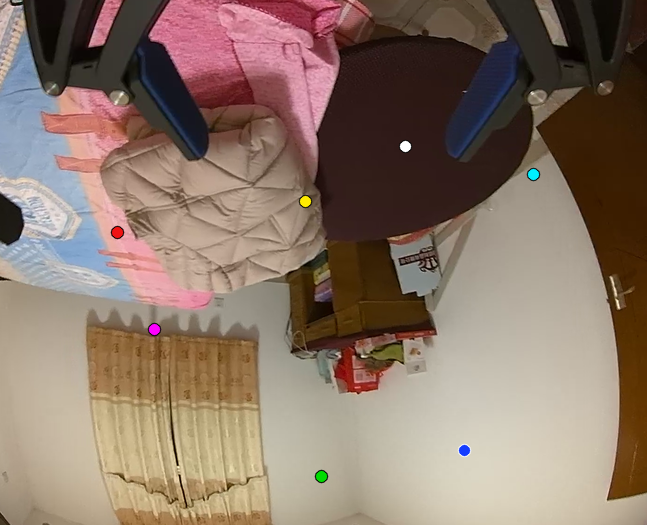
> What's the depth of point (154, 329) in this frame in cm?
Maybe 195 centimeters.
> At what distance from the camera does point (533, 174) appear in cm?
115 centimeters.
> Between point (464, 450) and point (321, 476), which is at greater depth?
I'd go with point (321, 476).
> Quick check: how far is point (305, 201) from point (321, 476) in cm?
Around 269 centimeters, point to point.
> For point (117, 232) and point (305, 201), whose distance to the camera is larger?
Point (117, 232) lies farther out.
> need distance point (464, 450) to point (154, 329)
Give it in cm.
It comes to 237 centimeters.
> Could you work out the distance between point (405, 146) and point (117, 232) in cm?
Just about 70 centimeters.
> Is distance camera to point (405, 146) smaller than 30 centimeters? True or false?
false
